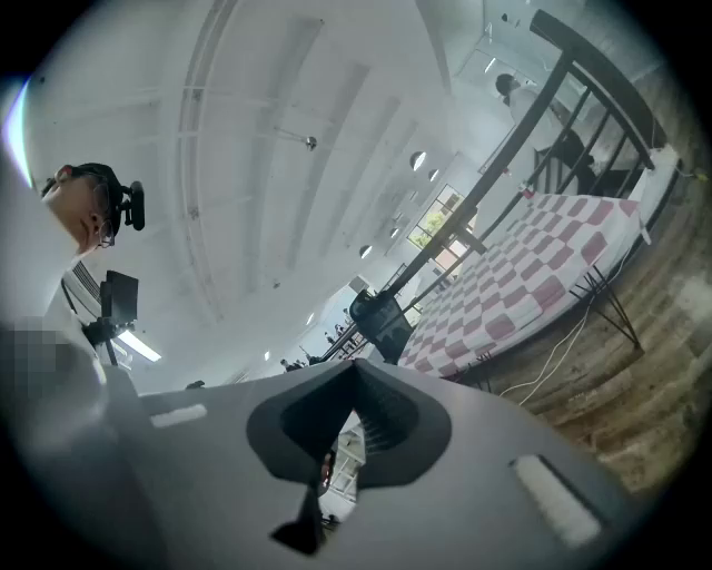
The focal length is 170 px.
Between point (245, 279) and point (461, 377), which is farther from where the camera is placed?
point (245, 279)

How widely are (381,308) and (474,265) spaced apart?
31.59 inches

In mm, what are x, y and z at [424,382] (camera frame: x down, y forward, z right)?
(51, 74, 34)

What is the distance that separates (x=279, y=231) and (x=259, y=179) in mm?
1401

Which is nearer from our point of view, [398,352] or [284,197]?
[398,352]

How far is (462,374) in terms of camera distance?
124.3 cm

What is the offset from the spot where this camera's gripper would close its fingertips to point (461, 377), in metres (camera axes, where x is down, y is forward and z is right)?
(0.797, 1.122, 0.923)

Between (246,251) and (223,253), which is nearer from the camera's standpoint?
(223,253)

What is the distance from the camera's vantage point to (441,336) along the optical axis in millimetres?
717

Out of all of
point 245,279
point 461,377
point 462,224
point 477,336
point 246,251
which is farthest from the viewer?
point 245,279

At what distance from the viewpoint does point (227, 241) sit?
276.2 centimetres

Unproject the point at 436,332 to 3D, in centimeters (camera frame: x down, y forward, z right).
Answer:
(25.9, 79.1, 40.4)

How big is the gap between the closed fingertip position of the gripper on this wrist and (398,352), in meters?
1.468

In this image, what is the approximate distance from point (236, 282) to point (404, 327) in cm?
399.3

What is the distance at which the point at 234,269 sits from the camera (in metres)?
3.316

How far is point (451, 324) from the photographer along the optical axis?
71.6cm

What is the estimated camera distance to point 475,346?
52.1cm

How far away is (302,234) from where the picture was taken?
4.489m

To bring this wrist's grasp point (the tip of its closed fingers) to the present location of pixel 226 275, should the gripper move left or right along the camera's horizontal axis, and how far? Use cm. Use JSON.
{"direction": "left", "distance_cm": 287.9}

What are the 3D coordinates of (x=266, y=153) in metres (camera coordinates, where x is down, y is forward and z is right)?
(-2.165, 2.244, -1.526)

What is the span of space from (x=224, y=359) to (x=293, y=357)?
2191 mm

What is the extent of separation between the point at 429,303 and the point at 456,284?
0.270 meters

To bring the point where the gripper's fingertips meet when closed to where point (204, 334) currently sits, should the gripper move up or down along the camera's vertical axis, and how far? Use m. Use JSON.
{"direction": "down", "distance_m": 1.245}

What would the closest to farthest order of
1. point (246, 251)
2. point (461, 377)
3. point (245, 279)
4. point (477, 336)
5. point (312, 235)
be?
1. point (477, 336)
2. point (461, 377)
3. point (246, 251)
4. point (245, 279)
5. point (312, 235)

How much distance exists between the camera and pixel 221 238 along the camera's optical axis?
2.627 meters

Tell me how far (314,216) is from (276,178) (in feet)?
5.218

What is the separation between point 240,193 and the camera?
241.9cm
